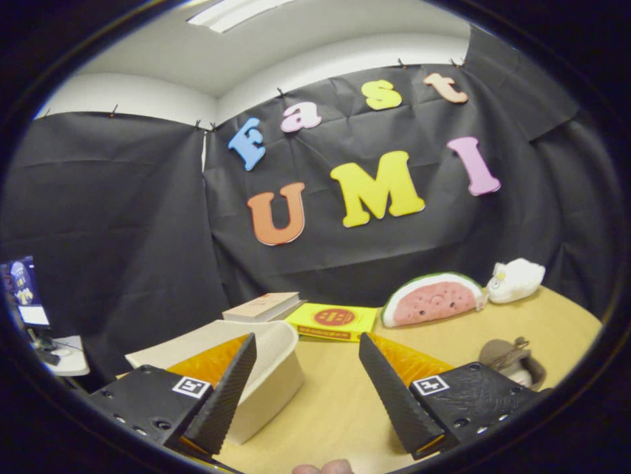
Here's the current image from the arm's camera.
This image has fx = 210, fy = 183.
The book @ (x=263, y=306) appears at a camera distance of 66.4 centimeters.
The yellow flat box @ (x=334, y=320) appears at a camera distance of 56.2 centimeters.
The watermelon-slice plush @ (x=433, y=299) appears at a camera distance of 49.2 centimeters.
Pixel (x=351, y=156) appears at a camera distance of 89.6 centimeters.
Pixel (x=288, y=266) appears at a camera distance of 101.4 centimeters.
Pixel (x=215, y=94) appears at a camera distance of 132.8 centimeters.
